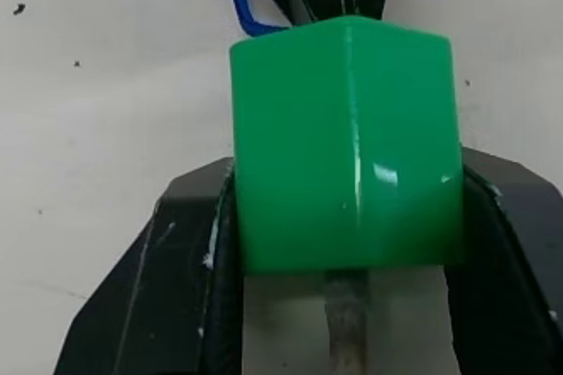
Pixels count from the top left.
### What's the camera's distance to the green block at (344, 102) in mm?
76

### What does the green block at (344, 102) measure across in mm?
27

